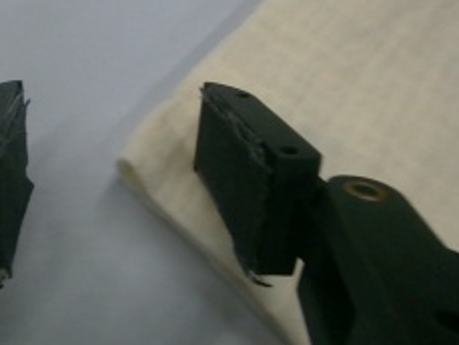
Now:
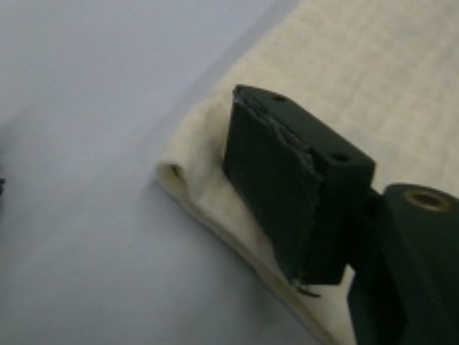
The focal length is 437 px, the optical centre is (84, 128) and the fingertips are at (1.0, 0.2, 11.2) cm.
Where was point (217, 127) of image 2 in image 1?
[176, 124]
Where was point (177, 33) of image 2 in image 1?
[157, 34]
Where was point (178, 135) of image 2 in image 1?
[134, 133]
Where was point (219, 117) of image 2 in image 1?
[179, 115]
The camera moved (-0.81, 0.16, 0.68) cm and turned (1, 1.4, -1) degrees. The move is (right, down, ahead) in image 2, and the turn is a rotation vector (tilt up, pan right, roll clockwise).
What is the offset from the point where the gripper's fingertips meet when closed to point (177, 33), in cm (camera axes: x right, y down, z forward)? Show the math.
Match in image 1: (157, 34)
Lens distortion: small
With the camera's turn undone = (157, 34) rotated by (-1, -1.4, 1) degrees = (147, 43)
Disparity in x = 147 - 177 = -30 px
Pixels from centre = 147 - 84 = 63 px
Depth = (focal length · move right - pixels from centre · move ahead) / disparity = (437 · (-0.81) - 63 · 0.68) / (-30) = (-353.97 - 42.84) / (-30) = -396.81 / (-30) = 13.2 cm
Right of the camera = (x - centre x) · depth / focal length = (177 - 84) · 13.2 / 437 = 2.8 cm
Down from the camera = (y - centre y) · depth / focal length = (33 - 128) · 13.2 / 437 = -2.9 cm
Offset = (right, down, depth) - fingertips = (2.8, -2.9, 13.2) - (1.0, 0.2, 11.2) = (1.8, -3.1, 2.0) cm
Between the fingers? no
